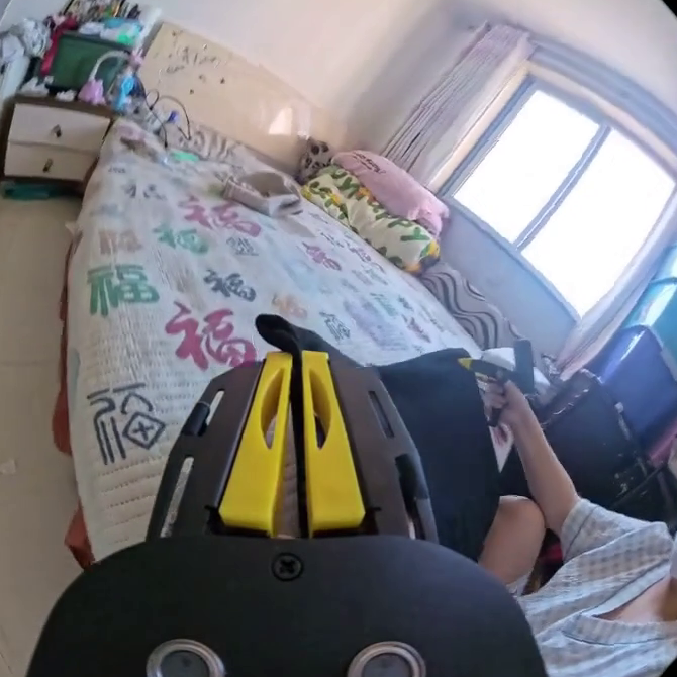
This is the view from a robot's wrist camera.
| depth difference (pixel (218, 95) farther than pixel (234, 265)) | 0.91 m |
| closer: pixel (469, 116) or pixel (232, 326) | Pixel (232, 326) |
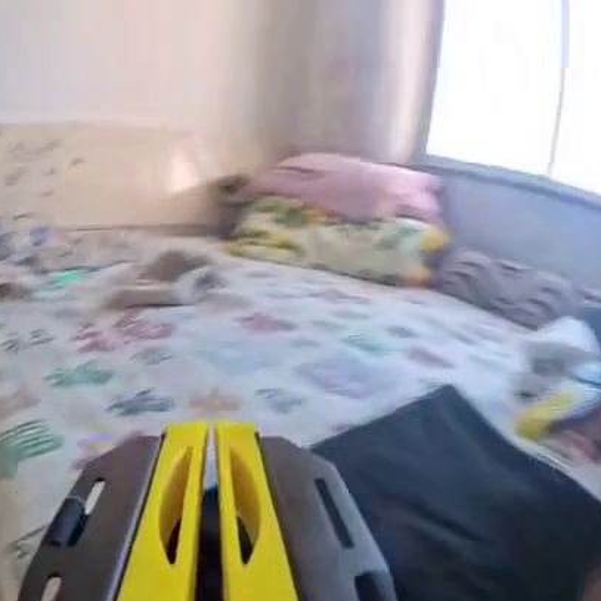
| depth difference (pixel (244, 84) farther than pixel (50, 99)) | 0.76 m |
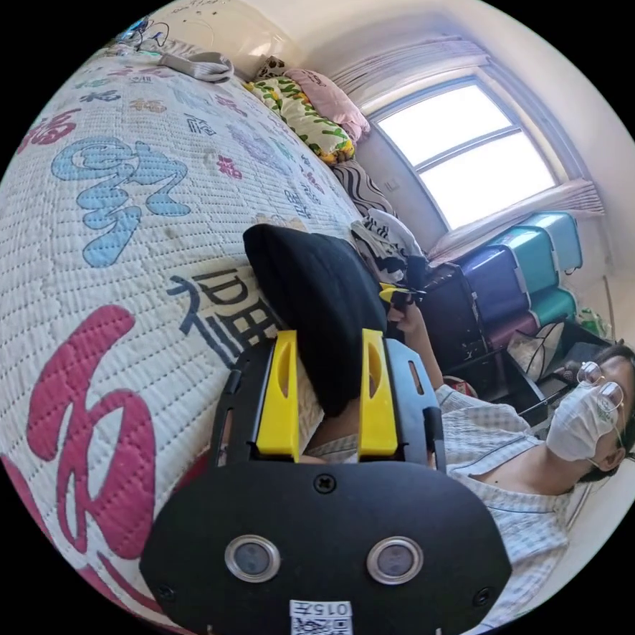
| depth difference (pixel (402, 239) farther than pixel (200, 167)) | 0.44 m |
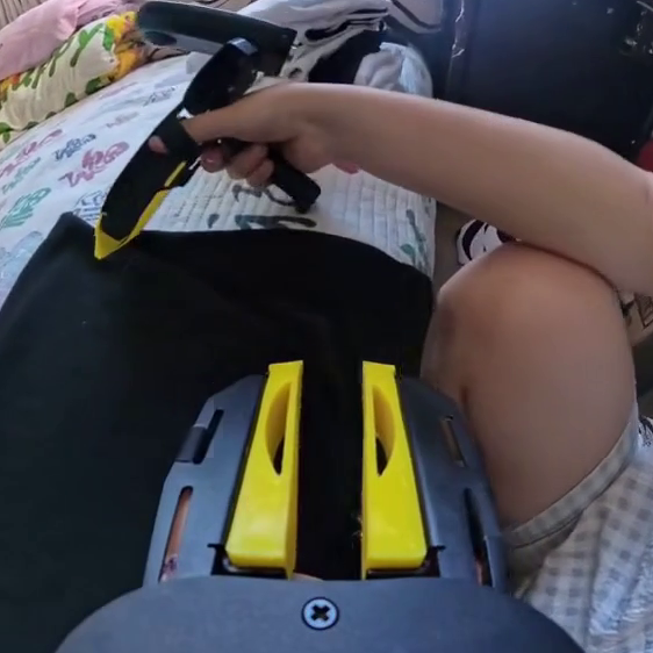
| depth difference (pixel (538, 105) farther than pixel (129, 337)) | 0.47 m |
